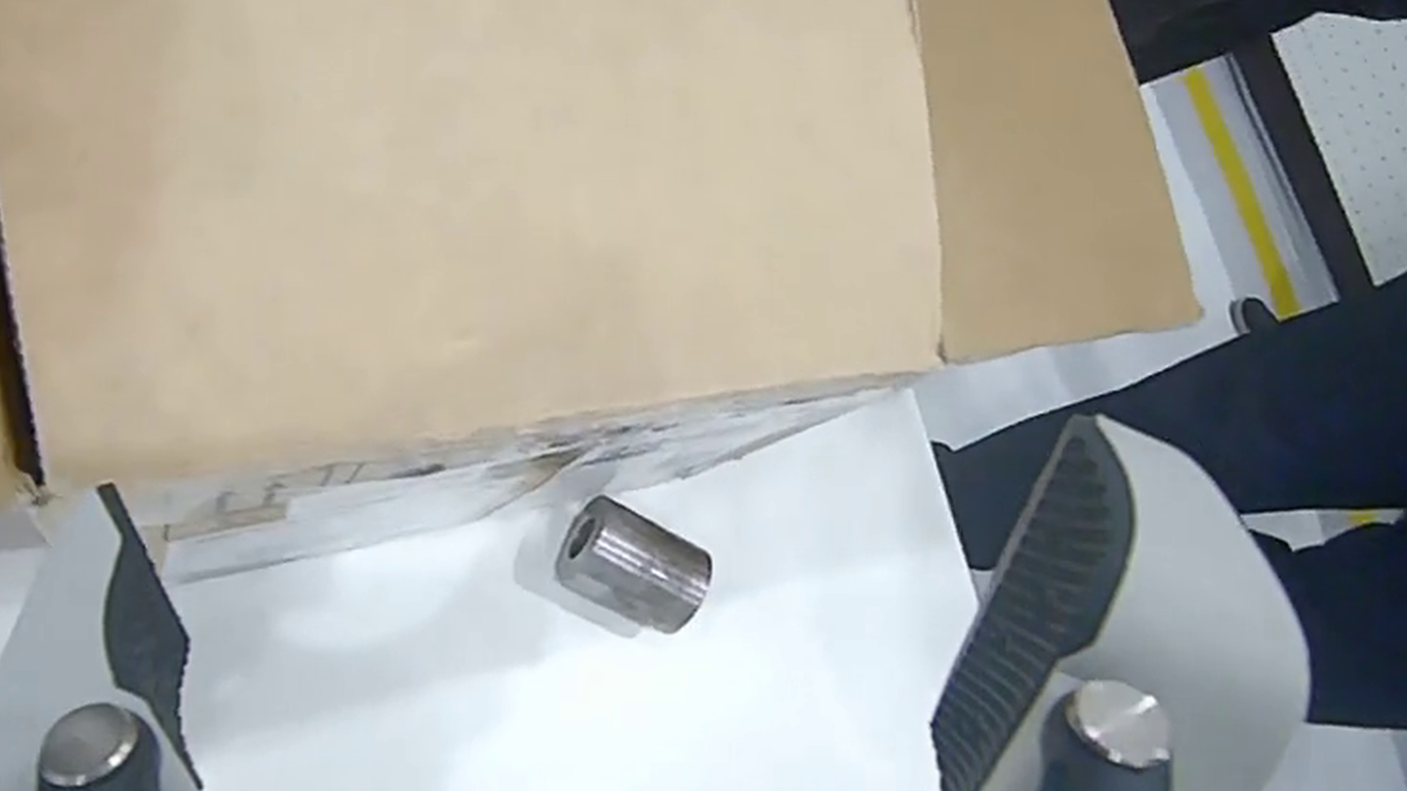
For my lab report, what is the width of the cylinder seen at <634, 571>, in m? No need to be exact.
Roughly 0.04 m.
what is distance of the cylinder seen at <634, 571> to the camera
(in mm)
About 339 mm from the camera.
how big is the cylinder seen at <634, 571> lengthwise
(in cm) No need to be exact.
I make the cylinder seen at <634, 571> about 6 cm.
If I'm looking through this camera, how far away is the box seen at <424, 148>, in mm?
Around 189 mm.
